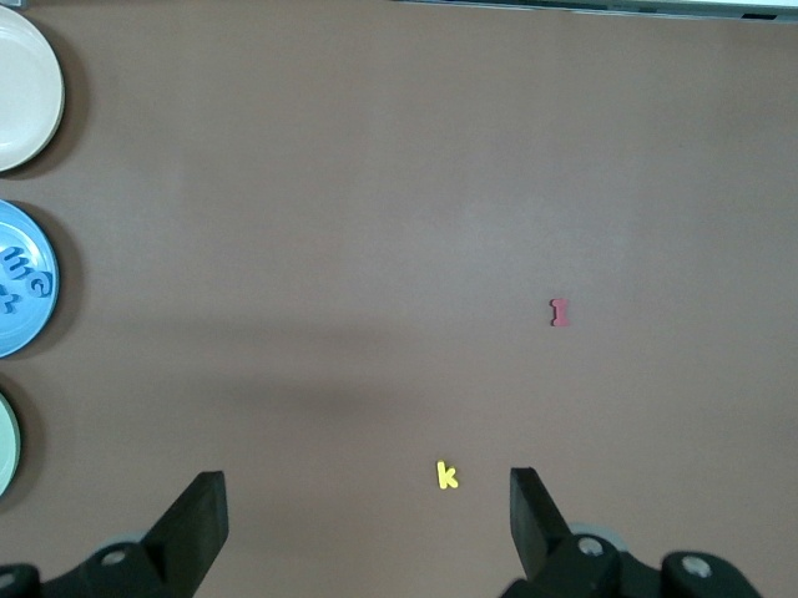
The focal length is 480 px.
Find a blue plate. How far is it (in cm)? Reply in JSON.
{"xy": [29, 268], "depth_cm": 58.3}
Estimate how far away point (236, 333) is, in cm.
58.6
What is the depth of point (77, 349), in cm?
59.4
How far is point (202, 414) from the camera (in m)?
0.591
